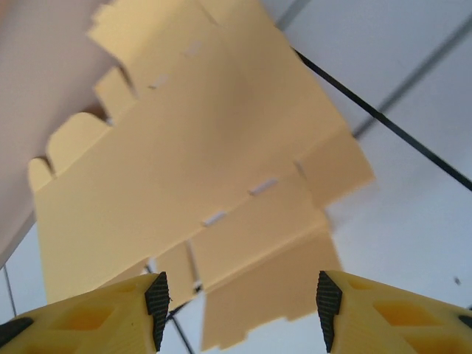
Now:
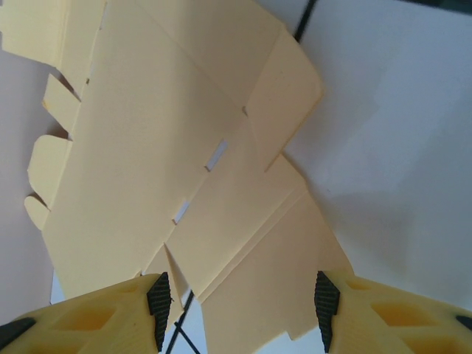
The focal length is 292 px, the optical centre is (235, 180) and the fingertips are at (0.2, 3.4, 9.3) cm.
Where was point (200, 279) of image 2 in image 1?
[212, 275]
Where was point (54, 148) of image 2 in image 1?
[90, 127]
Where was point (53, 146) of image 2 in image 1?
[90, 124]
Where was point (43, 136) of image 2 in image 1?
[85, 113]
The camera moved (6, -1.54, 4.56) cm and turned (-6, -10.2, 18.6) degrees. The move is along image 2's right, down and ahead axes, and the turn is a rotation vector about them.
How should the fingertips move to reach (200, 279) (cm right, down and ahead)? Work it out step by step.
In image 1: (212, 275)
Lens distortion: small
Without the rotation = (212, 275) rotated by (6, 10.2, -18.6) degrees = (289, 237)
Disparity in x = 289 − 200 = 89 px
Pixels from centre = 289 − 235 = 54 px
Depth = (focal length × move right − pixels from centre × move ahead) ÷ disparity = (292 × 6 − 54 × 4.56) ÷ 89 = (1752 − 246.24) ÷ 89 = 1505.76 ÷ 89 = 16.9 cm
Right of the camera = (x − centre x) × depth ÷ focal length = (200 − 235) × 16.9 ÷ 292 = -2.0 cm
Down from the camera = (y − centre y) × depth ÷ focal length = (279 − 180) × 16.9 ÷ 292 = 5.7 cm
From the fingertips = (right, down, depth) − fingertips = (-2.0, 5.7, 16.9) − (0.2, 3.4, 9.3) = (-2.2, 2.3, 7.6) cm
If I closed now, would that point be between the fingertips? no
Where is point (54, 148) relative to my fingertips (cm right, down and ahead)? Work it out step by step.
In image 1: (90, 127)
Lens distortion: small
Without the rotation = (90, 127) rotated by (6, 10.2, -18.6) degrees = (134, 139)
Disparity in x = 134 − 54 = 80 px
Pixels from centre = 134 − 235 = -101 px
Depth = (focal length × move right − pixels from centre × move ahead) ÷ disparity = (292 × 6 − (-101) × 4.56) ÷ 80 = (1752 − (-460.56)) ÷ 80 = 2212.56 ÷ 80 = 27.7 cm
Right of the camera ≈ -17.4 cm
Down from the camera ≈ -3.0 cm
From the fingertips = (right, down, depth) − fingertips = (-17.4, -3.0, 27.7) − (0.2, 3.4, 9.3) = (-17.6, -6.4, 18.4) cm
If I closed now, would that point be between the fingertips? no
